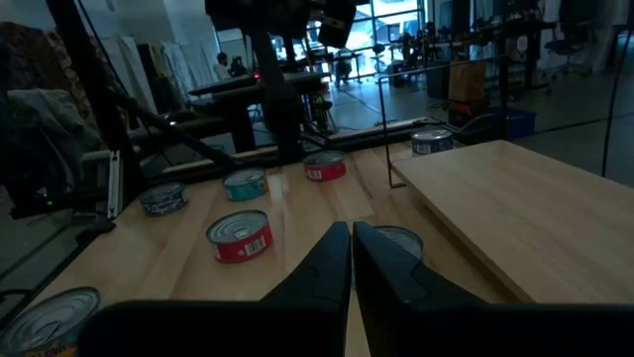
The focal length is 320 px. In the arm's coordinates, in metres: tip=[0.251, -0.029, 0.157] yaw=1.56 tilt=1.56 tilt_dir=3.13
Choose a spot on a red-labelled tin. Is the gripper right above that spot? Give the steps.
Red-labelled tin: pixel (239, 234)
Where the gripper would land: below the picture
Error right in the picture ~ -0.142 m
Error up in the picture ~ 0.269 m
Picture right, in the arm's axes = (cos(yaw), sin(yaw)) = (cos(1.56), sin(1.56)) = (0.011, 1.000)
Picture up, in the arm's axes = (-sin(yaw), cos(yaw)) = (-1.000, 0.011)
Move = error right * picture right + error up * picture up = -0.142 * (0.011, 1.000) + 0.269 * (-1.000, 0.011) = (-0.271, -0.139) m
Goal = tip + move = (0.251, -0.029) + (-0.271, -0.139) = (-0.020, -0.168) m
Length of the move = sqrt((-0.271)**2 + (-0.139)**2) = 0.305 m
Lined up (within 0.02 m)? 0.305 >= 0.02, so no
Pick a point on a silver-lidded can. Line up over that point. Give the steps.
Silver-lidded can: pixel (41, 333)
Where the gripper would land: below the picture
Error right in the picture ~ -0.307 m
Error up in the picture ~ 0.136 m
Picture right, in the arm's axes = (cos(yaw), sin(yaw)) = (cos(1.56), sin(1.56)) = (0.011, 1.000)
Picture up, in the arm's axes = (-sin(yaw), cos(yaw)) = (-1.000, 0.011)
Move = error right * picture right + error up * picture up = -0.307 * (0.011, 1.000) + 0.136 * (-1.000, 0.011) = (-0.139, -0.306) m
Goal = tip + move = (0.251, -0.029) + (-0.139, -0.306) = (0.112, -0.335) m
Length of the move = sqrt((-0.139)**2 + (-0.306)**2) = 0.336 m
Lined up to begin with (within 0.02 m)? 0.336 >= 0.02, so no
